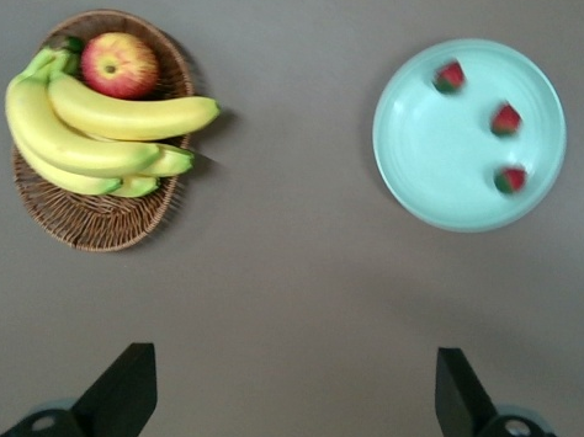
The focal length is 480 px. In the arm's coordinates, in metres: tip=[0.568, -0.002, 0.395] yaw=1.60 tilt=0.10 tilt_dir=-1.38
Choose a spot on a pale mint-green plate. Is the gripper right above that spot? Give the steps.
Pale mint-green plate: pixel (439, 158)
Going straight down, the gripper lands at: (352, 211)
Error right in the image ≈ 0.099 m
Error up in the image ≈ 0.060 m
Image right, in the arm's axes = (cos(yaw), sin(yaw)) = (cos(1.60), sin(1.60)) = (-0.029, 1.000)
Image up, in the arm's axes = (-sin(yaw), cos(yaw)) = (-1.000, -0.029)
Move = error right * image right + error up * image up = 0.099 * (-0.029, 1.000) + 0.060 * (-1.000, -0.029) = (-0.063, 0.097) m
Goal = tip + move = (0.568, -0.002) + (-0.063, 0.097) = (0.505, 0.095) m
Length of the move = sqrt((-0.063)^2 + 0.097^2) = 0.116 m
Lined up (within 0.02 m)? 0.116 >= 0.02, so no
